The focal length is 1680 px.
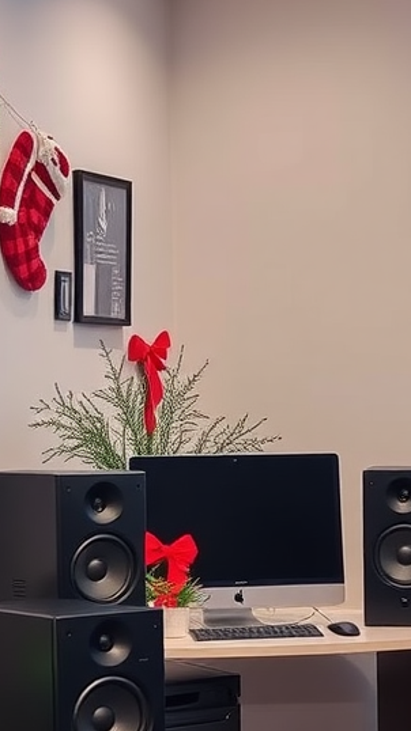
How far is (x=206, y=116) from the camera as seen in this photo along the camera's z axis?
529 centimetres

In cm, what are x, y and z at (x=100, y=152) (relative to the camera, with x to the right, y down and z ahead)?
(-30, -61, 487)

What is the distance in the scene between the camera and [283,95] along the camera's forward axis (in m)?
5.20

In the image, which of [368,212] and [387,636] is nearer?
[387,636]

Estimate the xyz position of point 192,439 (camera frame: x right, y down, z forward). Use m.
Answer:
(-0.04, 0.23, 5.24)

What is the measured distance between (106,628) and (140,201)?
196 cm

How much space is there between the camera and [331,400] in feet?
16.7

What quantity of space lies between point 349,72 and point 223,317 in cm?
83

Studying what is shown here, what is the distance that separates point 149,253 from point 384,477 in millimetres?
1162

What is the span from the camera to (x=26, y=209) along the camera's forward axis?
14.6 feet

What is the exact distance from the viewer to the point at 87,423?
4.67 meters

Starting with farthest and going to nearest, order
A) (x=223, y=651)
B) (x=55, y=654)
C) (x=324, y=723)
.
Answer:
(x=324, y=723) > (x=223, y=651) > (x=55, y=654)

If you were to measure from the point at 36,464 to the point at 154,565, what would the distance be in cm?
43

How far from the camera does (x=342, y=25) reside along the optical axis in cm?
513

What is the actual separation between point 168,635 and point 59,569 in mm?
733

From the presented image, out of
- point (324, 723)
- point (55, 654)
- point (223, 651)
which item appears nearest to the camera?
point (55, 654)

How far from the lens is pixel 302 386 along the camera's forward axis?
5.14 m

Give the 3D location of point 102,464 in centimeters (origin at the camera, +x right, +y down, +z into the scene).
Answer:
(-28, 27, 455)

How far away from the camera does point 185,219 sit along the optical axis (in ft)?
17.4

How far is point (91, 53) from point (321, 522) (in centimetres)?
148

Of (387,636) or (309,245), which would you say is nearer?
(387,636)

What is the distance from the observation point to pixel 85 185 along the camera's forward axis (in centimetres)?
474

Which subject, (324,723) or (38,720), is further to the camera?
(324,723)
